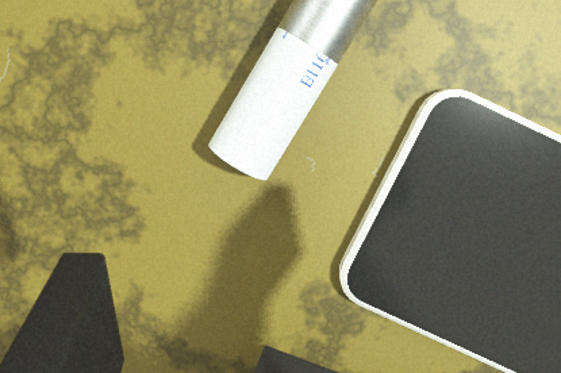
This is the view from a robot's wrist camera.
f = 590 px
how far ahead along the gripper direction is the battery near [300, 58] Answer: approx. 9.2cm
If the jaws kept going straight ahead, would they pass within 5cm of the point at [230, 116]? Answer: yep
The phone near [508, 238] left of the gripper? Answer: nope
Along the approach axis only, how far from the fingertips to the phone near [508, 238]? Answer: approx. 8.1cm
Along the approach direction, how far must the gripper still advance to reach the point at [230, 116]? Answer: approx. 9.0cm
